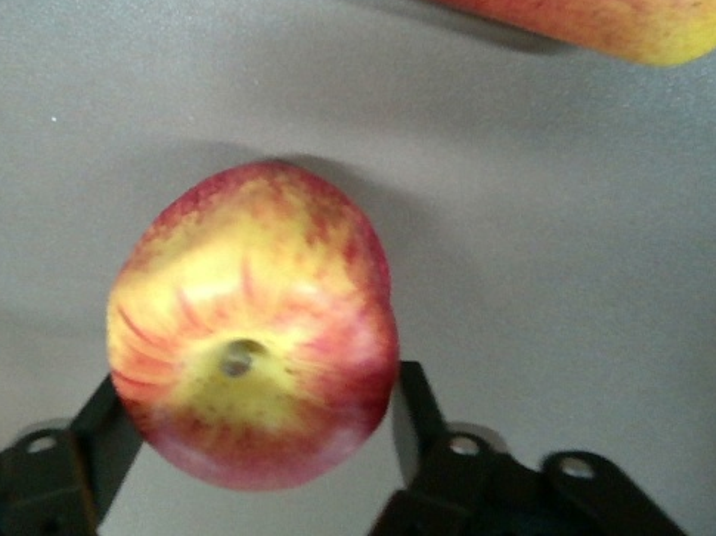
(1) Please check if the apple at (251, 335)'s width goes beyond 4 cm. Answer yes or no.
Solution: yes
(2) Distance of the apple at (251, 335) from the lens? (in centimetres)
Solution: about 11.7 cm
